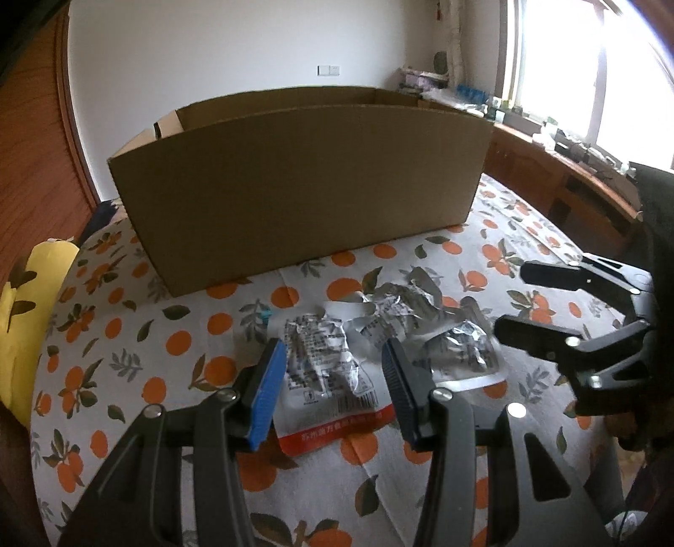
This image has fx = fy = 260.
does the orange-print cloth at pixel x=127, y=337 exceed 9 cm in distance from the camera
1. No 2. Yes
2
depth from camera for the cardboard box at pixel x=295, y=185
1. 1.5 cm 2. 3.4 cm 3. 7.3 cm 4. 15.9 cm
4
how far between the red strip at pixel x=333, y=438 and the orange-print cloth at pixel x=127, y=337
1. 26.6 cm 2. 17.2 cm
2
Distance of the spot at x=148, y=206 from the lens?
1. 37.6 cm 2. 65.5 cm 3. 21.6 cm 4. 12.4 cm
4
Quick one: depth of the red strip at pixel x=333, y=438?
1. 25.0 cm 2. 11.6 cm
2
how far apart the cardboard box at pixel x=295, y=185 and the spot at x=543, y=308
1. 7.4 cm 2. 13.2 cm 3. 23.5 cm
3
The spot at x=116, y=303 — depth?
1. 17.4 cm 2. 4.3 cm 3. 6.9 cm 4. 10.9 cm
1
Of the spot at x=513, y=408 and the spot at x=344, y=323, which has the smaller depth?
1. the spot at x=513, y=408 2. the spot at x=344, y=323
1
